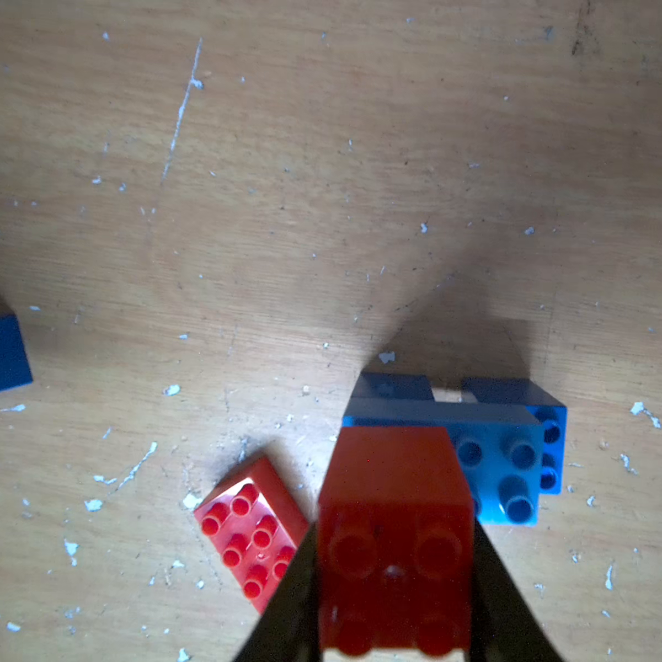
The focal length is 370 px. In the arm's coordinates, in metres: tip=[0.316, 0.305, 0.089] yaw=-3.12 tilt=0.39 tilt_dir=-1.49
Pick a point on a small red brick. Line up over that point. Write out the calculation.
Small red brick: at (393, 503)
Where the gripper would land: (384, 540)
Offset right in the picture ≈ 0.002 m
Offset up in the picture ≈ 0.021 m
Picture right, in the arm's axes = (cos(yaw), sin(yaw)) = (cos(-3.12), sin(-3.12)) = (-1.000, -0.022)
Picture up, in the arm's axes = (-sin(yaw), cos(yaw)) = (0.022, -1.000)
Move = offset right × picture right + offset up × picture up = 0.002 × (-1.000, -0.022) + 0.021 × (0.022, -1.000) = (-0.002, -0.021) m
New position = tip + move = (0.316, 0.305) + (-0.002, -0.021) = (0.314, 0.284) m
Distance to move = √((-0.002)² + (-0.021)²) = 0.021 m
Lined up before the move (within 0.02 m)? 0.021 ≥ 0.02, so no
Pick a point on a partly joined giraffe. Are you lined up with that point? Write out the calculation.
Partly joined giraffe: at (498, 459)
Where the gripper would land: (384, 540)
Offset right in the picture ≈ 0.034 m
Offset up in the picture ≈ 0.012 m
Picture right, in the arm's axes = (cos(yaw), sin(yaw)) = (cos(-3.12), sin(-3.12)) = (-1.000, -0.022)
Picture up, in the arm's axes = (-sin(yaw), cos(yaw)) = (0.022, -1.000)
Move = offset right × picture right + offset up × picture up = 0.034 × (-1.000, -0.022) + 0.012 × (0.022, -1.000) = (-0.034, -0.013) m
New position = tip + move = (0.316, 0.305) + (-0.034, -0.013) = (0.282, 0.292) m
Distance to move = √((-0.034)² + (-0.013)²) = 0.036 m
Lined up (within 0.02 m)? 0.036 ≥ 0.02, so no
